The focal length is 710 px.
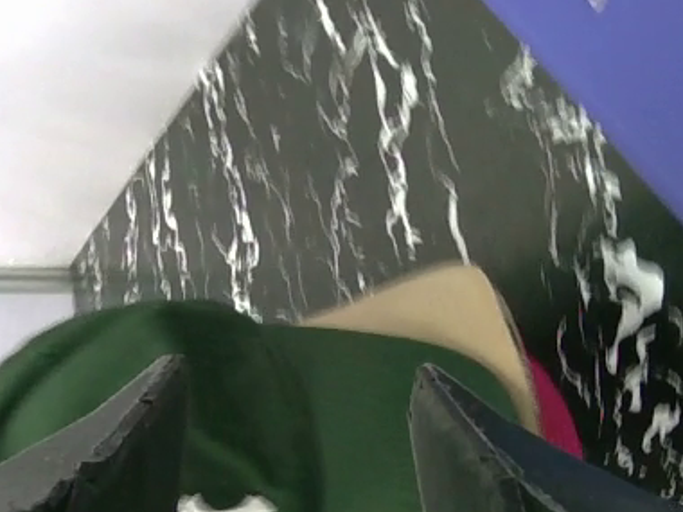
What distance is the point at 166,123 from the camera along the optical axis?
0.76 metres

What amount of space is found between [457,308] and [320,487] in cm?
9.1

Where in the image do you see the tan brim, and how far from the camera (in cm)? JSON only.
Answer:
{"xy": [432, 308], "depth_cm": 29.8}

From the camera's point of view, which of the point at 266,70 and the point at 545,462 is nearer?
the point at 545,462

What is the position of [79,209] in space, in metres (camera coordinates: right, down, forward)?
(-0.339, -0.060, 0.896)

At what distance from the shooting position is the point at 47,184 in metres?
0.82

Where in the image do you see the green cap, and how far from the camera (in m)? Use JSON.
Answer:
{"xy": [331, 460], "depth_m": 0.250}

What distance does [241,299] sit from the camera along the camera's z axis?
616 millimetres

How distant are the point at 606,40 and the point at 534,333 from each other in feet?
0.53

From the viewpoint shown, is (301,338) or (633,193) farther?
(633,193)

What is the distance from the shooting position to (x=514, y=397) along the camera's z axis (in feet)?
0.82

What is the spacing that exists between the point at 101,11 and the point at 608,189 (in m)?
0.45

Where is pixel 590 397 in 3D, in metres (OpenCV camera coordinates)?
(0.118, 0.068, 0.339)

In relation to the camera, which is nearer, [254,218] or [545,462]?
[545,462]

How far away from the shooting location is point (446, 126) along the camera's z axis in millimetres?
424

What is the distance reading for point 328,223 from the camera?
1.693 feet

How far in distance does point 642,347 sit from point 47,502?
0.974 feet

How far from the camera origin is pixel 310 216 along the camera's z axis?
1.759 feet

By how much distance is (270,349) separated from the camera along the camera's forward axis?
0.875 feet
